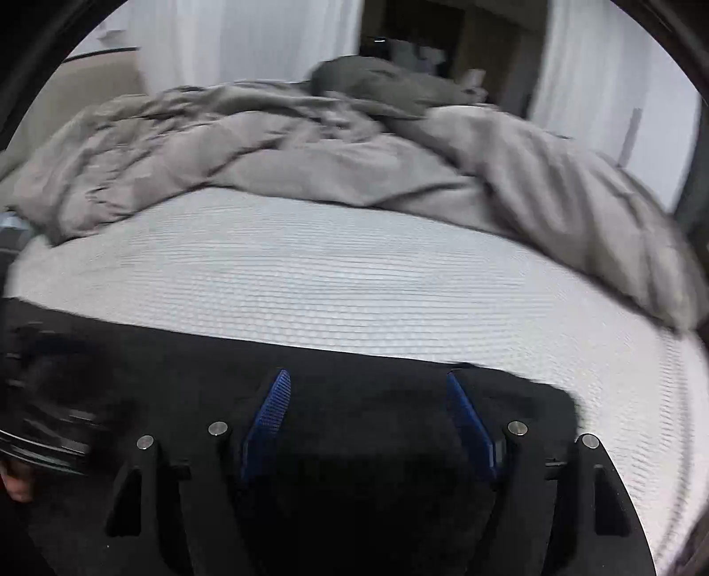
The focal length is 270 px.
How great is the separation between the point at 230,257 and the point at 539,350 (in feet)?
1.125

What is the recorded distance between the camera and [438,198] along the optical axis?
0.412 metres

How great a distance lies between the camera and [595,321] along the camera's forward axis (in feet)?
0.879

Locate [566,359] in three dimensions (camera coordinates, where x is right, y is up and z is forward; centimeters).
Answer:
(20.4, -5.6, 21.8)

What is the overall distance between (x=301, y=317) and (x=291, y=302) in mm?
21

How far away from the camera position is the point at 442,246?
349mm

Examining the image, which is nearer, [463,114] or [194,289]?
[194,289]

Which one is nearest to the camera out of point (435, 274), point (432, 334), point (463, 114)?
point (432, 334)

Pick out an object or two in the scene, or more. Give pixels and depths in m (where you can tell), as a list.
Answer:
- mattress (354, 275): 0.276 m
- rumpled grey duvet (288, 145): 0.438 m
- pants (362, 406)
- dark pillow (375, 83): 0.441 m

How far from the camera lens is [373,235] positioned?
0.346 meters

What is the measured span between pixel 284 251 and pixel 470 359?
0.225 metres

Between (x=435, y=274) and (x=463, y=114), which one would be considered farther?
(x=463, y=114)

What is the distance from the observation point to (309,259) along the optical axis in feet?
0.949

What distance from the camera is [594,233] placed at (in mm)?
304

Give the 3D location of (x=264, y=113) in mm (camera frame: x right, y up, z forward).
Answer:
(-212, 403, 445)

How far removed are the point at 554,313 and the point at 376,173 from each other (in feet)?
1.099

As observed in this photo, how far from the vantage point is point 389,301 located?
0.250 metres

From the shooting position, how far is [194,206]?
1.283 ft
